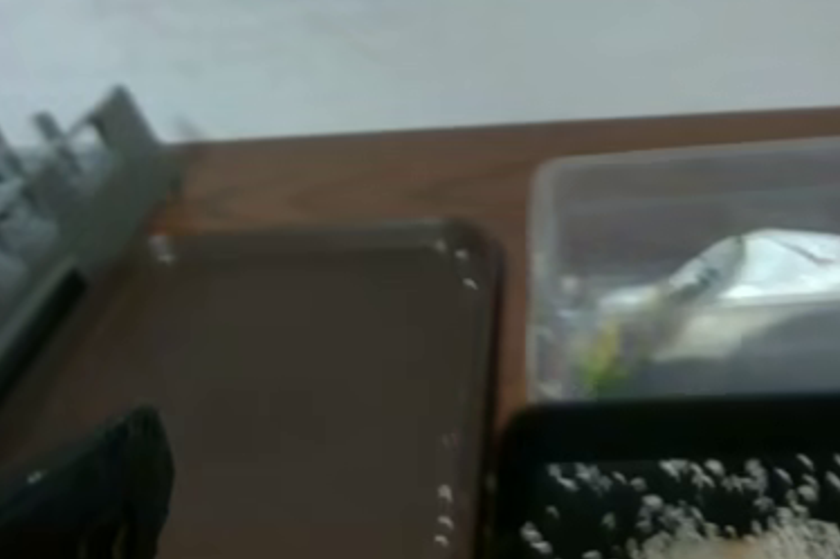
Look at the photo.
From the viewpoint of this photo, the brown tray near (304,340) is 0.476 meters away.
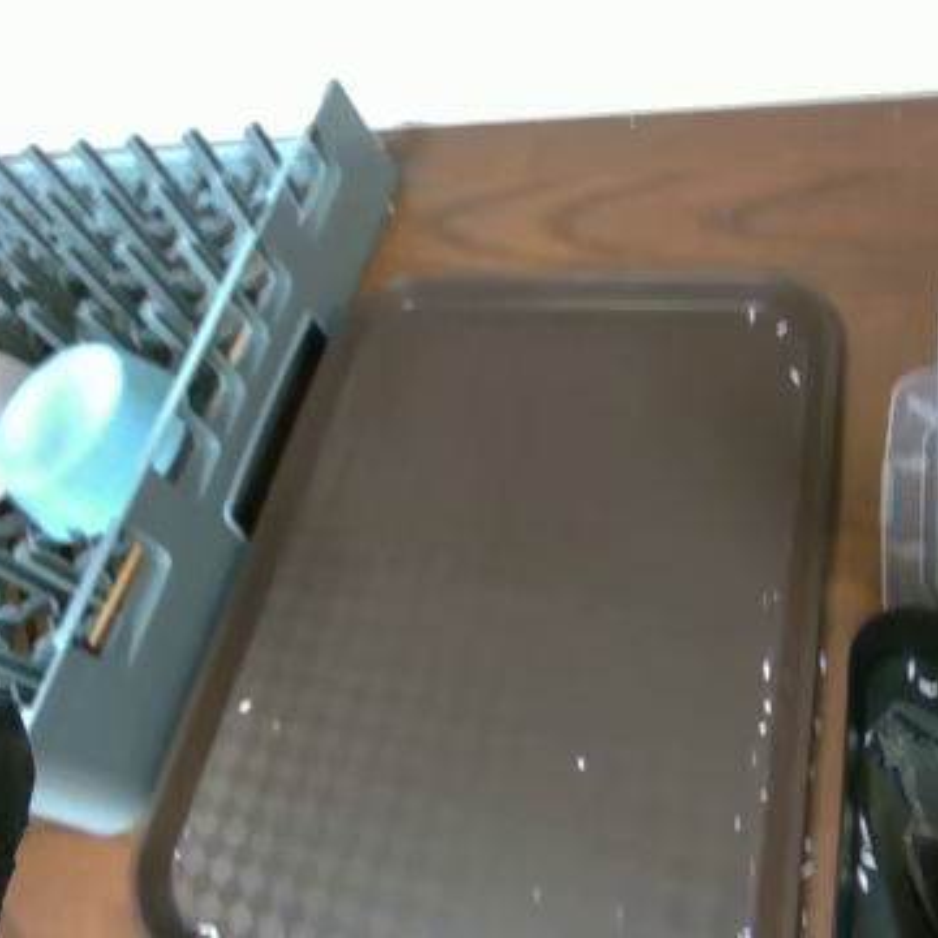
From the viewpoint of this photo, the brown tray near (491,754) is 0.398 meters away.
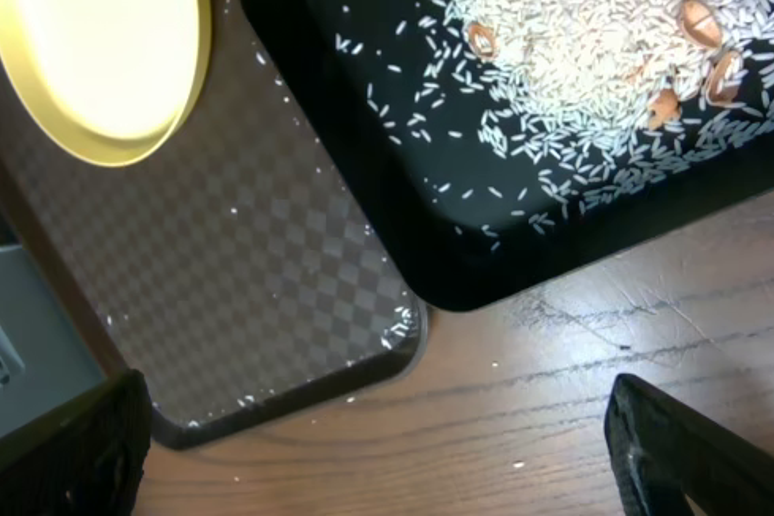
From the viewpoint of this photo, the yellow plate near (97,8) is 0.314 meters away.
